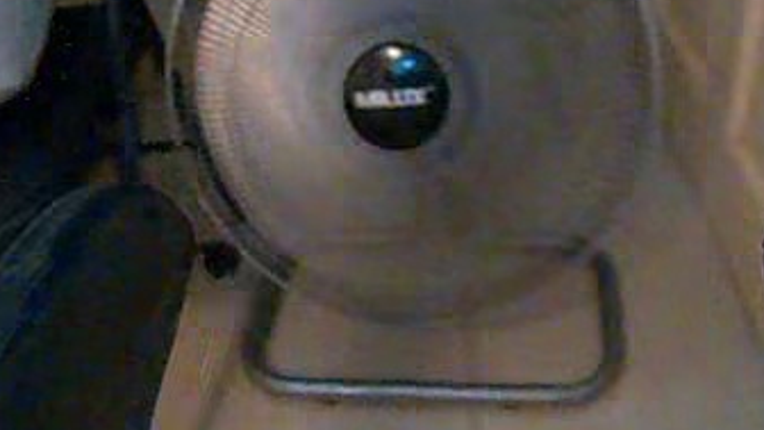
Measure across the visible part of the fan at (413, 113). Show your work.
Actual span ≈ 42.8 cm
Edges: (172, 107), (654, 120)
Apparent span = sqrt((654 - 172)^2 + (120 - 107)^2) = 482 px
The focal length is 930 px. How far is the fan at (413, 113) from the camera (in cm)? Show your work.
Depth = focal length * actual span / apparent span = 930 * 42.8 / 482 = 82.6 cm
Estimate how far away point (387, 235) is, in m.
0.81
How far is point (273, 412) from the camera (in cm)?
91.9
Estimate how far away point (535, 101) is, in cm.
77.3
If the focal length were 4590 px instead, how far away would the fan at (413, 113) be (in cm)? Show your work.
Depth = focal length * actual span / apparent span = 4590 * 42.8 / 482 = 407.6 cm
